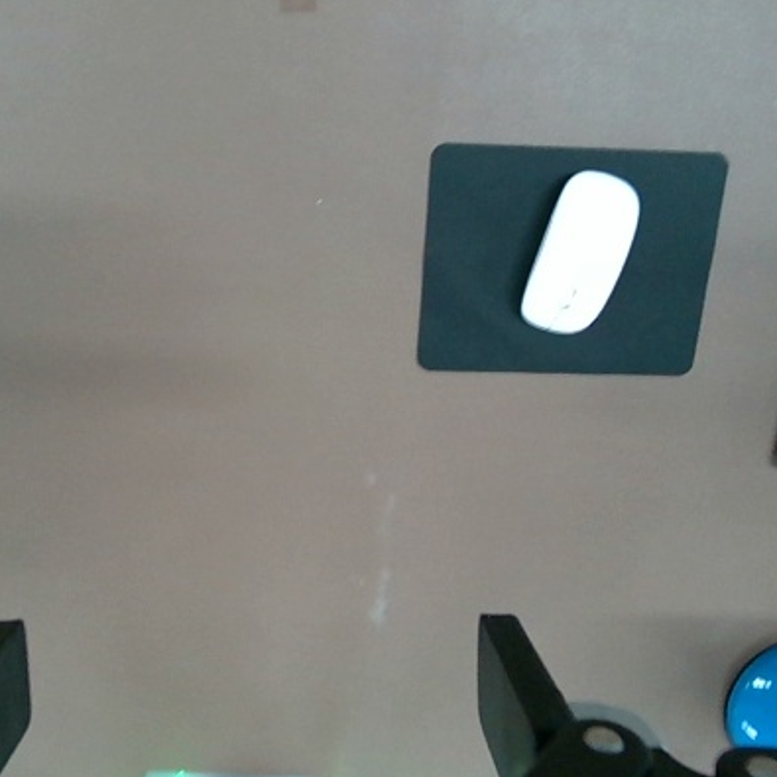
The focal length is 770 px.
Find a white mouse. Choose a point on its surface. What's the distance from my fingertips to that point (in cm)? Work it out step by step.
Where the fingertips would meet: pixel (257, 631), depth ≈ 16.4 cm
White mouse: pixel (589, 235), depth ≈ 51.3 cm
Ahead = object depth − fingertip depth = 51.3 − 16.4 = 34.9 cm
Right of the fingertips ≈ 20.2 cm
Down from the fingertips ≈ -13.5 cm
Total distance = √(ahead² + right² + down²) = √(34.9² + 20.2² + (-13.5)²) = 42.5 cm
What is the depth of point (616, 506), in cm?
59.9
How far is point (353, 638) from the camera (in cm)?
62.7
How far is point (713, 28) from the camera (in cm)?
49.9
